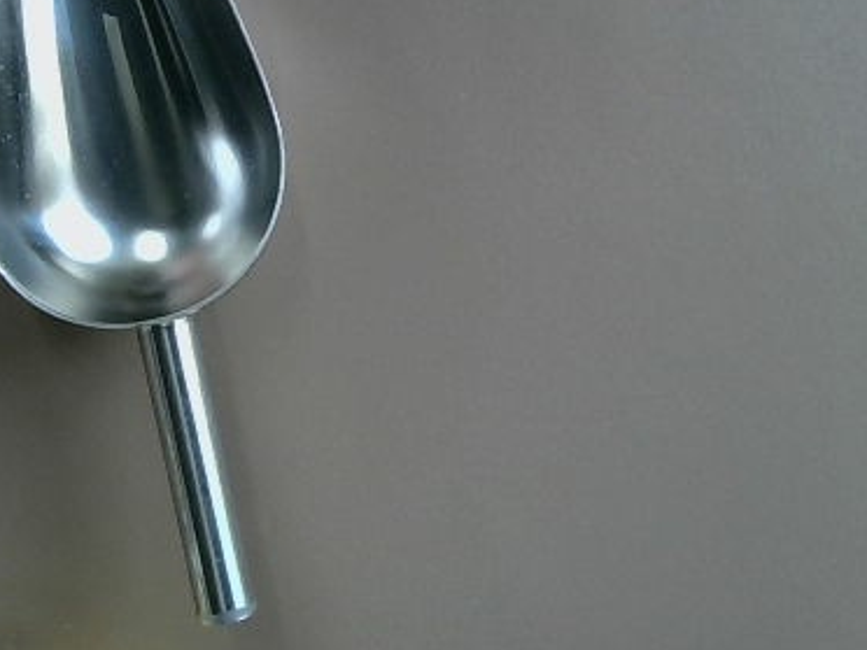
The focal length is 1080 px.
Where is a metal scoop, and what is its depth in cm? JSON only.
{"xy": [122, 129], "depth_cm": 34.3}
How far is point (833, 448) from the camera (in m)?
0.382
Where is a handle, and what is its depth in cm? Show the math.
Pixel: (173, 357)
Endpoints: (165, 324), (229, 622)
Size in pixels = √((229 - 165)² + (622 - 324)²) = 305 px
Real size ≈ 9.3 cm
Depth = focal length × real size / size in pixels = 1080 × 9.3 / 305 = 32.9 cm
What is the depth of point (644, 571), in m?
0.389
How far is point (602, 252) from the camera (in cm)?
37.1
